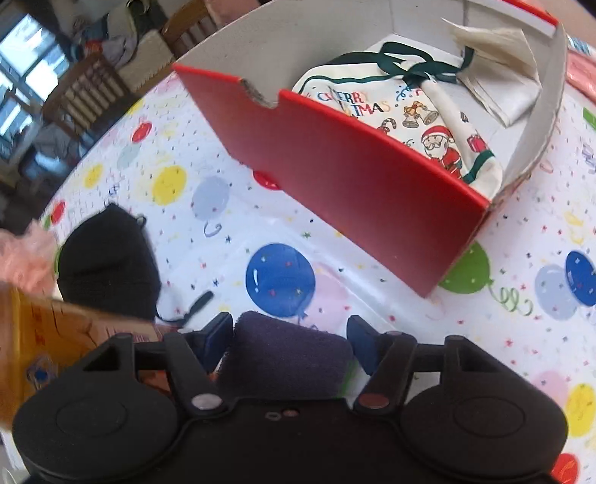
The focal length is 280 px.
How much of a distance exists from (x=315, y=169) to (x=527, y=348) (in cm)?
17.1

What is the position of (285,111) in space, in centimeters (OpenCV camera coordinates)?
(-0.5, -5.6, 11.3)

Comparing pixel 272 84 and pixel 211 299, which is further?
pixel 272 84

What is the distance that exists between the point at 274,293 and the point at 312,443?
14.2 cm

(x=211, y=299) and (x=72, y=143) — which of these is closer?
(x=211, y=299)

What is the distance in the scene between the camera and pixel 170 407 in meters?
0.049

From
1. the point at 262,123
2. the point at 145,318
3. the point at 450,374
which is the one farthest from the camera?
the point at 145,318

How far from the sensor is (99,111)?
1.177 metres

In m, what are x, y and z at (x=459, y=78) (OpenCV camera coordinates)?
(0.162, -0.165, 0.215)

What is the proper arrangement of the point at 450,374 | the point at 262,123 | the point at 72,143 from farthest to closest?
1. the point at 72,143
2. the point at 262,123
3. the point at 450,374

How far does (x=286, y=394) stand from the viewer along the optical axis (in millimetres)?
117

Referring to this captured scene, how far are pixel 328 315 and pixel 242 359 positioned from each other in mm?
62

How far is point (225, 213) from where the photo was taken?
220 mm

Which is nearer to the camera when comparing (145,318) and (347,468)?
(347,468)

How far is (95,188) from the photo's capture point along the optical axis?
302 millimetres

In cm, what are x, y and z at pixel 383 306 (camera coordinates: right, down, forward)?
(5.2, 3.9, 16.3)

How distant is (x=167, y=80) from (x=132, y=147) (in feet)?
0.489

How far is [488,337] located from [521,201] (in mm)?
106

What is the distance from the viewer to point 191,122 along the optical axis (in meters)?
0.291

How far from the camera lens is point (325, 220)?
0.193 meters

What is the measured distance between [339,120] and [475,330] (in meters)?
0.142

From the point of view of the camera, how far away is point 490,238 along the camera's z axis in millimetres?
160

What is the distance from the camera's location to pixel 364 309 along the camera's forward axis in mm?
165
